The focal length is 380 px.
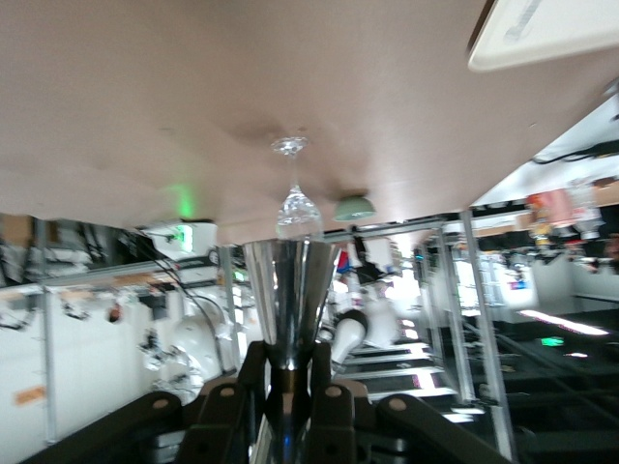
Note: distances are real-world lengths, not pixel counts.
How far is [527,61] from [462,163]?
0.50 m

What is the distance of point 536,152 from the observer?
913 millimetres

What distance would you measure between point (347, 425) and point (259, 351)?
6.2cm

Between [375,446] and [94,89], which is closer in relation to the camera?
[375,446]

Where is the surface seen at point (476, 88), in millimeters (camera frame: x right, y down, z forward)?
(230, -208, 523)

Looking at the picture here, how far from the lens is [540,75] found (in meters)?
0.51

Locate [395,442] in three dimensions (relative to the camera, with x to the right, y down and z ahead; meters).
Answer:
(0.023, 0.058, 0.104)

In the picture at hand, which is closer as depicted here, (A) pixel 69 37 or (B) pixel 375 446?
(B) pixel 375 446

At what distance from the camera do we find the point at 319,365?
0.14m

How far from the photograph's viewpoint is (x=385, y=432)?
0.349 feet

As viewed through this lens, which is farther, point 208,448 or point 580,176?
point 580,176

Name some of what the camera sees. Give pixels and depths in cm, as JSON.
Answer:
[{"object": "shiny metal cup", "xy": [289, 301], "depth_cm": 14.1}]

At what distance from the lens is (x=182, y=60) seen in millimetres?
377

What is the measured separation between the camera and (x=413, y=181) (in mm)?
1054

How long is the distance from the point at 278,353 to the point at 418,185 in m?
1.04

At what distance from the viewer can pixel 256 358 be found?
144 mm

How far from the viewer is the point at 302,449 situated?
0.13m

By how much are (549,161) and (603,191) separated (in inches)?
28.22
